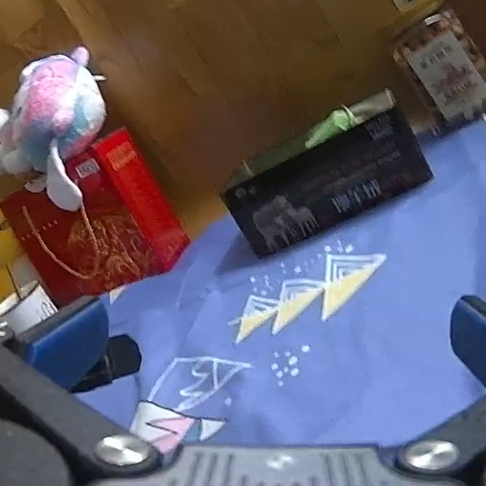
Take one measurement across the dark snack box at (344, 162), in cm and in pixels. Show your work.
Physical span: about 20.3 cm
Edges: (233, 217), (411, 131)
Span in pixels = sqrt((411 - 233)^2 + (217 - 131)^2) = 198 px
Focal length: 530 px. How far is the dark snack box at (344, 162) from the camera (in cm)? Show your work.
Distance = focal length * physical span / span in pixels = 530 * 20.3 / 198 = 54.3 cm
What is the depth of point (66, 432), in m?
0.06
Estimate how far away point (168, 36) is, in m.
0.71
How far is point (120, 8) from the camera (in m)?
0.71
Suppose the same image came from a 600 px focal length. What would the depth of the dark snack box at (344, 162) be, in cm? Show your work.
Distance = focal length * physical span / span in pixels = 600 * 20.3 / 198 = 61.5 cm
